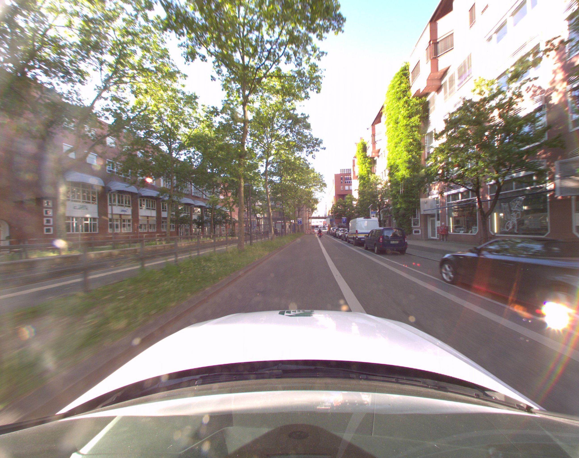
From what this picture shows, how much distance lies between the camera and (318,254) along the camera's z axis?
13.0 m

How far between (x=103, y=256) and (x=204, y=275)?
12.0m

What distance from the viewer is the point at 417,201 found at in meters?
23.9

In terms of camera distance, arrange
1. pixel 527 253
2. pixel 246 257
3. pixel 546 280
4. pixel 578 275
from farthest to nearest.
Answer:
pixel 246 257 → pixel 527 253 → pixel 546 280 → pixel 578 275

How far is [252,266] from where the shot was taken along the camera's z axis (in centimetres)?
845

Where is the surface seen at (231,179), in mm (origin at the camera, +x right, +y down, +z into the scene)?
(-3315, -2547, 11565)

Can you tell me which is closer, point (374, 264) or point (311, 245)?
point (374, 264)

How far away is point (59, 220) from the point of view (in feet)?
83.6

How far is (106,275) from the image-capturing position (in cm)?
588

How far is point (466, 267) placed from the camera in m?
5.30

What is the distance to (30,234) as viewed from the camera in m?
22.8

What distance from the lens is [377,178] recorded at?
33611mm

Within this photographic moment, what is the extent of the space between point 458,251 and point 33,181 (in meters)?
36.0

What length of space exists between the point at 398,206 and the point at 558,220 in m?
14.8

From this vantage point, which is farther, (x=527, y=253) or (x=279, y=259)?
(x=279, y=259)

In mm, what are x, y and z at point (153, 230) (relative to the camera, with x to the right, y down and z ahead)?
(-26073, 555, 40445)

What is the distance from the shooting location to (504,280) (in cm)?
429

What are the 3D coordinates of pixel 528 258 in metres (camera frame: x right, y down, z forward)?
(4.21, 0.54, 3.89)

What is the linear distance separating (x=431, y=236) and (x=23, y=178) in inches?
1689

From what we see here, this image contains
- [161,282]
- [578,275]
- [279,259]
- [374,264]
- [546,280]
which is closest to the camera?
[578,275]

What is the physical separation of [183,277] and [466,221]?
26.3m

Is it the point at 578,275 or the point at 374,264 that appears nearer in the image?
the point at 578,275

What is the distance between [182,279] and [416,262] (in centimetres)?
915
